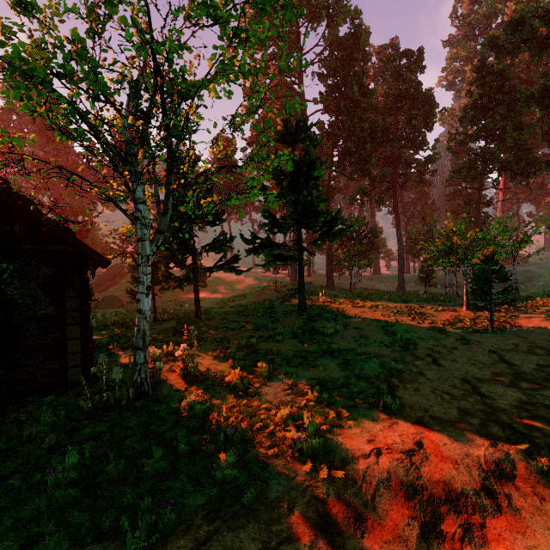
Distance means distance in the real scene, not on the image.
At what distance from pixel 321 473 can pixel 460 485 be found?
2095mm

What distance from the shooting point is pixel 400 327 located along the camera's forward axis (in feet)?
42.3

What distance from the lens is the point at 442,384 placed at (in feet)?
24.2

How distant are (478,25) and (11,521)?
84.5 m

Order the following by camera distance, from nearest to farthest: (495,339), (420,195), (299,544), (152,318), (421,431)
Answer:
1. (299,544)
2. (421,431)
3. (495,339)
4. (152,318)
5. (420,195)

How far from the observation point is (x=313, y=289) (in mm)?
31656

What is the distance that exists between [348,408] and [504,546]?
3.06 metres

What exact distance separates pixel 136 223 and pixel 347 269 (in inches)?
1029

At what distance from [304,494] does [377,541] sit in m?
1.02

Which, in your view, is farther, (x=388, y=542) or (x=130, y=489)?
(x=130, y=489)

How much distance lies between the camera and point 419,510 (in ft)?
12.9

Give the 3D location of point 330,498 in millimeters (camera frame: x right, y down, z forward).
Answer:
(795, 3198, 3943)

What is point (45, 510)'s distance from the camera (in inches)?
146

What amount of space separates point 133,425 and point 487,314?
56.8 ft

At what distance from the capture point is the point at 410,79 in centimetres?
3362

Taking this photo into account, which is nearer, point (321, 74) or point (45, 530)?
point (45, 530)

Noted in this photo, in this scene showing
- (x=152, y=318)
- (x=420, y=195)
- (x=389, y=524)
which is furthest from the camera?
(x=420, y=195)

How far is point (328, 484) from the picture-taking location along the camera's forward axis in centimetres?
411

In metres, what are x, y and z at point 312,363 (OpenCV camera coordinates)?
(1.23, 2.93, 9.07)

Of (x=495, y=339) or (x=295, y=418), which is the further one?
(x=495, y=339)

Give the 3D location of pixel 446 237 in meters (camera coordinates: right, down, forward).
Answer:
(19.02, -4.15, 30.52)

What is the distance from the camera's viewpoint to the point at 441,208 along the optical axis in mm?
77938

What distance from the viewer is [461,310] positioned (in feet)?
52.6
